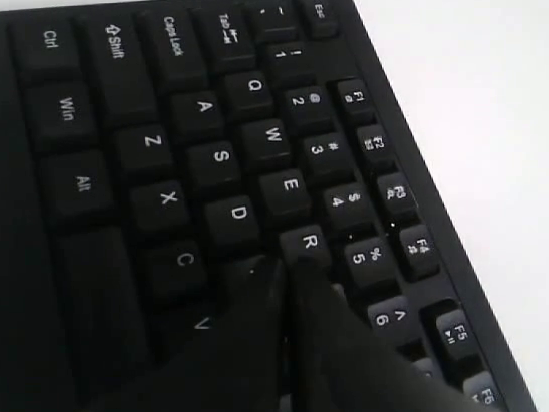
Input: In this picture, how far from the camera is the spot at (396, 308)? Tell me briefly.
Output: About 15.2 cm.
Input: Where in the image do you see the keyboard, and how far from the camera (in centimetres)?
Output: (112, 130), 14.8 cm
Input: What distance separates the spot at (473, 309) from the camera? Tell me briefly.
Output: Somewhere near 16.2 cm.
